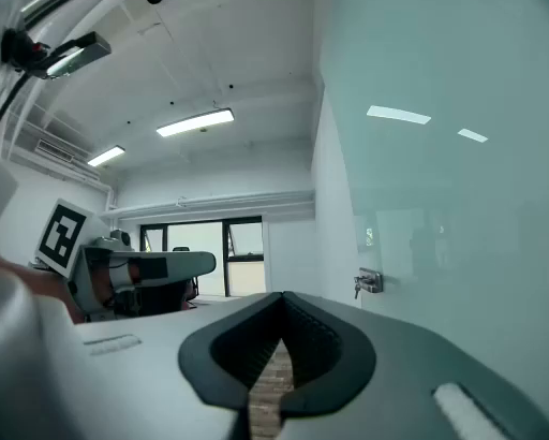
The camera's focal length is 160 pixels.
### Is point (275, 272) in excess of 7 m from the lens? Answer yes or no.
no

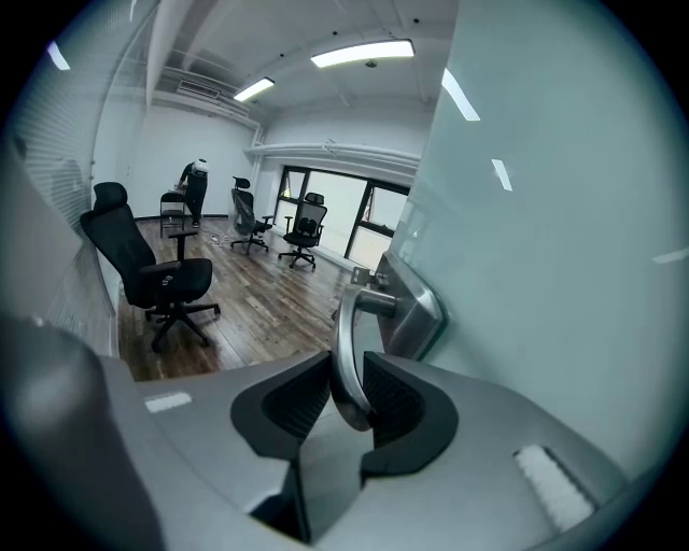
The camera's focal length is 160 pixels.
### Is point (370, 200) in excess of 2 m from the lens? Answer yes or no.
yes

